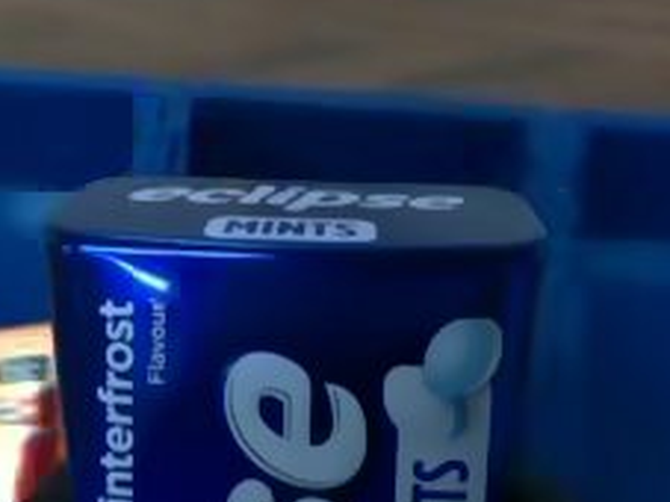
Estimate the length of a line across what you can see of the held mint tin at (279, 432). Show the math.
Physical size ≈ 3.1 cm
Endpoints: (66, 432), (506, 432)
Size in the image = 506 − 66 = 440 px
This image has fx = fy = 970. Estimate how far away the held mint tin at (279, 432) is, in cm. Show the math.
Distance = focal length × physical size ÷ size in the image = 970 × 3.1 ÷ 440 = 6.8 cm
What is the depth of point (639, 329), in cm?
30.9
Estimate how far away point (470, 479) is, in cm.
6.7
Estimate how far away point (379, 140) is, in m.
0.27
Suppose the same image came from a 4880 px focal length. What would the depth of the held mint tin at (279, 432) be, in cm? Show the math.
Distance = focal length × physical size ÷ size in the image = 4880 × 3.1 ÷ 440 = 34.4 cm
